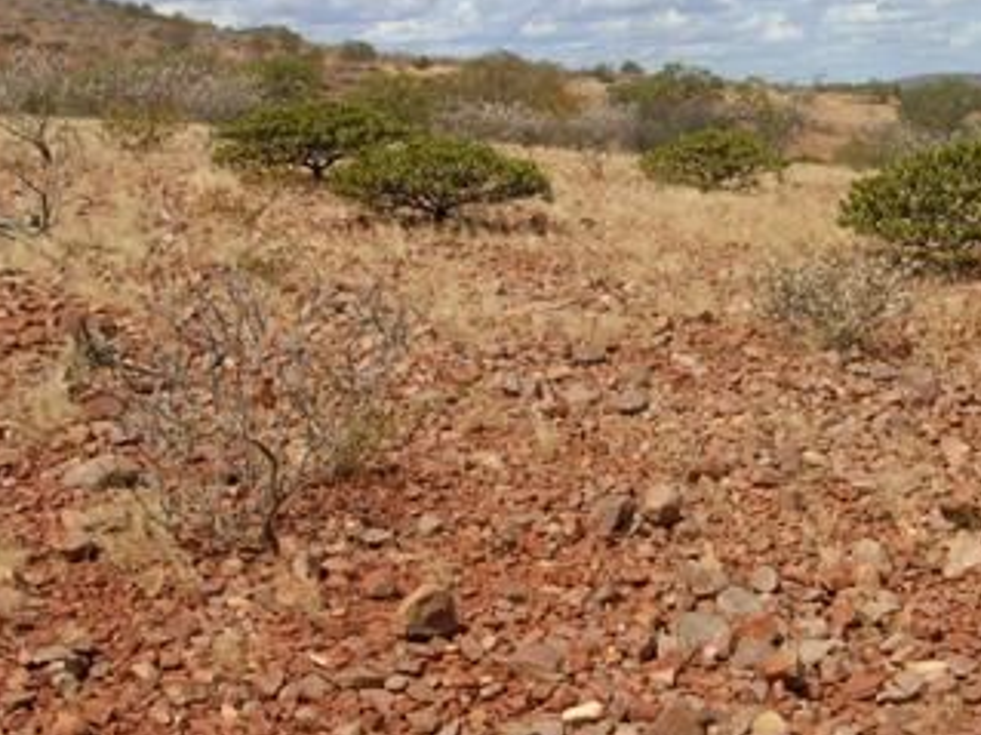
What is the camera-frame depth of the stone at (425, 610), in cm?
480.1
